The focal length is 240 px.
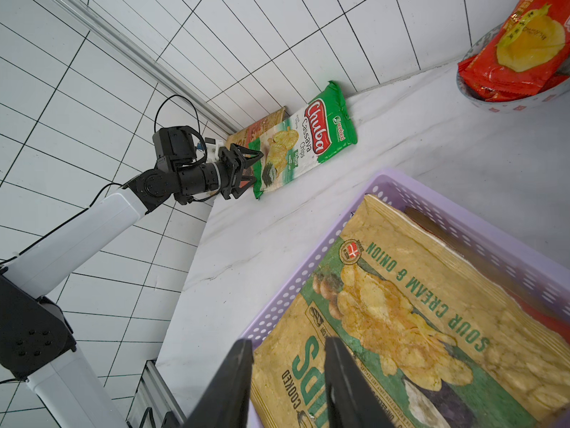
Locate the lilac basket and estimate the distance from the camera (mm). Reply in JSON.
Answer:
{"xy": [310, 260], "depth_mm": 342}

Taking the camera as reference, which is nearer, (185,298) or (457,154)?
(457,154)

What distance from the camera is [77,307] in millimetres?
593

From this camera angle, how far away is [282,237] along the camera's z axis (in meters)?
0.514

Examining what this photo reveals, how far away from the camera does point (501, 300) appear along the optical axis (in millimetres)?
198

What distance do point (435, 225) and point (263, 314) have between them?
0.862 feet

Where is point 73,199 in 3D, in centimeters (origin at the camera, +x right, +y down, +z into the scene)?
(-51.5, -3.3, 58.6)

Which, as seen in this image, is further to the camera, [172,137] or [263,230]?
[263,230]

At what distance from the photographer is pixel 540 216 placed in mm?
251

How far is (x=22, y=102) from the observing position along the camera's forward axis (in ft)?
1.718

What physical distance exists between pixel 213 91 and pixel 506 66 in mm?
669

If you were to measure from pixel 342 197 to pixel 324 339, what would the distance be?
242mm

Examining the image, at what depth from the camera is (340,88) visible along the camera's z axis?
1.792 ft

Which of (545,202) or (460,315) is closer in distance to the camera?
(460,315)

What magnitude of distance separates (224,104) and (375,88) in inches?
18.56

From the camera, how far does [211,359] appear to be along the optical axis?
52.6 centimetres

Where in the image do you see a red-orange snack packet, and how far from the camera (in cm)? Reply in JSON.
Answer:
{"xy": [532, 48], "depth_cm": 25.7}

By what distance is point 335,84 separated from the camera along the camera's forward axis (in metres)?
0.537

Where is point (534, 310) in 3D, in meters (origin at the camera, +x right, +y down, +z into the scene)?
(0.212, 0.076, 0.200)
